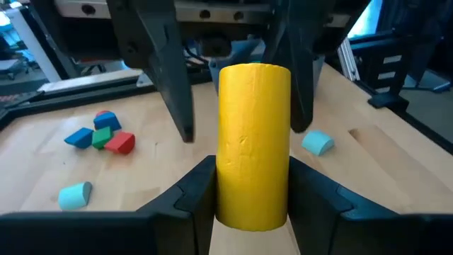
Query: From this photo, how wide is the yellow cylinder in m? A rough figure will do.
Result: roughly 0.03 m
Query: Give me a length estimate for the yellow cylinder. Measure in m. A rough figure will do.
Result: roughly 0.06 m
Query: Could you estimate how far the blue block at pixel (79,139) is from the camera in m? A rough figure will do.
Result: roughly 0.38 m
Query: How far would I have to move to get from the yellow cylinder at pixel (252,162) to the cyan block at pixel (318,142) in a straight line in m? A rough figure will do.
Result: roughly 0.26 m
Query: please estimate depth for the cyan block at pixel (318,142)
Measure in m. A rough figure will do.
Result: roughly 0.31 m
